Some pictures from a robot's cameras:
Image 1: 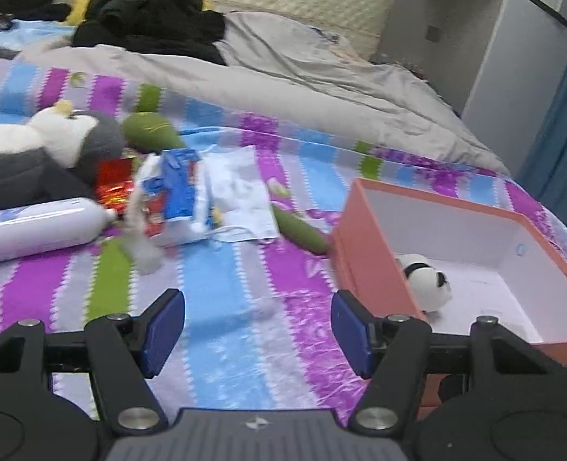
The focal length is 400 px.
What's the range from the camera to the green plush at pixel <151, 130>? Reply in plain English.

It's roughly 67.9 cm from the lens.

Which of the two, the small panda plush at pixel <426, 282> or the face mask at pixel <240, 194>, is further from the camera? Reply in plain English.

That's the face mask.

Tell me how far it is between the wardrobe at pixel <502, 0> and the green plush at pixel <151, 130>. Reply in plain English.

About 196.2 cm apart.

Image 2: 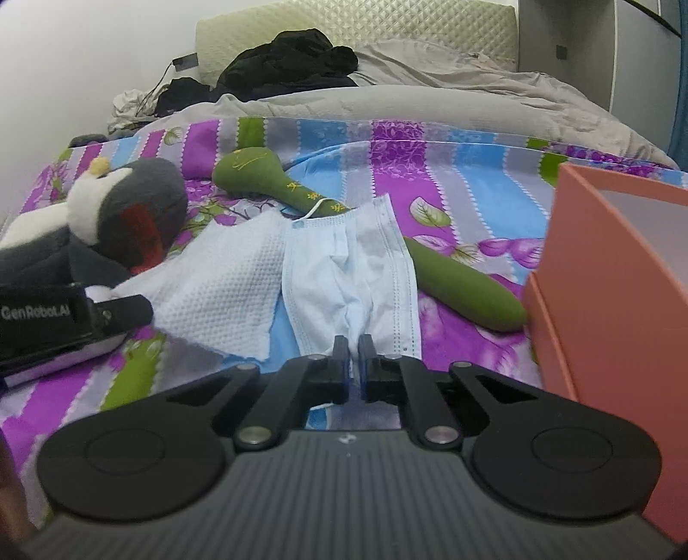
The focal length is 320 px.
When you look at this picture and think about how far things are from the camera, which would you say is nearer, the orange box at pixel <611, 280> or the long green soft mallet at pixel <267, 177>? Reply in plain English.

The orange box is nearer the lens.

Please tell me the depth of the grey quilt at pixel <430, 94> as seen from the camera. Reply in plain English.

Looks like 47.8 cm.

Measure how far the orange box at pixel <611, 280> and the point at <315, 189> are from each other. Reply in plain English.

Somewhere around 33.6 cm.

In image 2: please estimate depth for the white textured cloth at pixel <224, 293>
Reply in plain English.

Approximately 17.9 cm.

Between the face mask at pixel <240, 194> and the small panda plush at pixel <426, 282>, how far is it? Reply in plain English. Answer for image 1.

approx 29.4 cm

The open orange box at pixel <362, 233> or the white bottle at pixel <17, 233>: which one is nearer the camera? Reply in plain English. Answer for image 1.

Closer: the white bottle

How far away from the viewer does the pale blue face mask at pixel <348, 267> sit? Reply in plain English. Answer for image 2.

The camera is 17.8 cm from the pale blue face mask at pixel <348, 267>.

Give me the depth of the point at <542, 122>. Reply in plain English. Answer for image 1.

Approximately 218.9 cm.

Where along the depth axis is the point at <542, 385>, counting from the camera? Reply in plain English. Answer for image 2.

Around 16.3 cm.

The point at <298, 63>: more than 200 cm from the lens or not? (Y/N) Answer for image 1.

N

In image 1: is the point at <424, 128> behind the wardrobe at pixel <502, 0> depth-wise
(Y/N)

N

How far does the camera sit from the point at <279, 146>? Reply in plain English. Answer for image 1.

It's roughly 79.5 cm from the lens.

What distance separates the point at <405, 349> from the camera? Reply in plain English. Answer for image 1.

The point at <405, 349> sits about 8.8 cm away.

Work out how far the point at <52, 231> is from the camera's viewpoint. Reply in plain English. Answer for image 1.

Somewhere near 42.3 cm.

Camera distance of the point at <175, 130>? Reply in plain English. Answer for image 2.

I'd estimate 47.6 cm.

